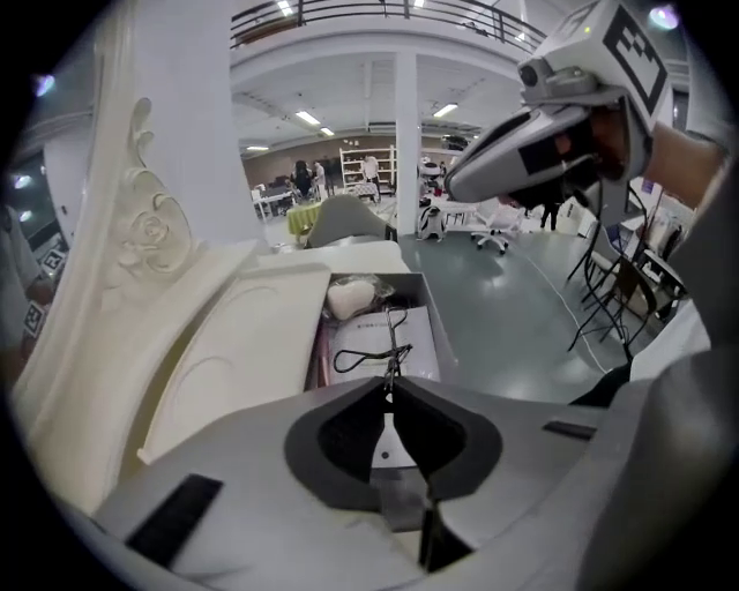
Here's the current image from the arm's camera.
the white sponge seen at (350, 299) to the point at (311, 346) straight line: 3.0 in
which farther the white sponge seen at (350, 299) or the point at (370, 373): The white sponge seen at (350, 299)
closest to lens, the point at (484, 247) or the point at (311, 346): The point at (311, 346)
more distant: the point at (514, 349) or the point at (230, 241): The point at (514, 349)
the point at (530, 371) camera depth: 32.1 in
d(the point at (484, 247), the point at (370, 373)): 95.2 in
